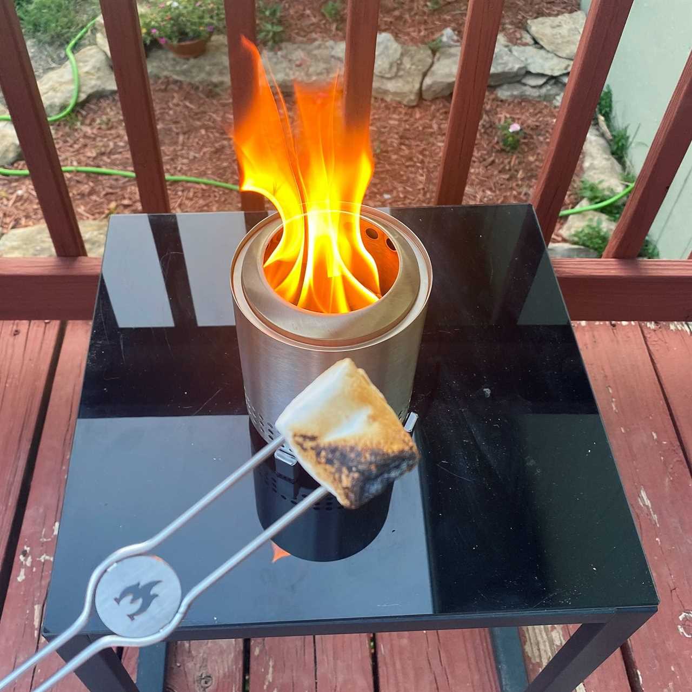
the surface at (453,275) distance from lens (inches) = 34.6
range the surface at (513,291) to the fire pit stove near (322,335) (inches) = 11.3
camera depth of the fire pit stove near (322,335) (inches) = 24.7
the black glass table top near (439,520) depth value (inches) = 28.3
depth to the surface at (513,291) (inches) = 34.1
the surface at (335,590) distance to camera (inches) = 26.8
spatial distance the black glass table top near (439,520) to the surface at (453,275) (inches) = 9.7
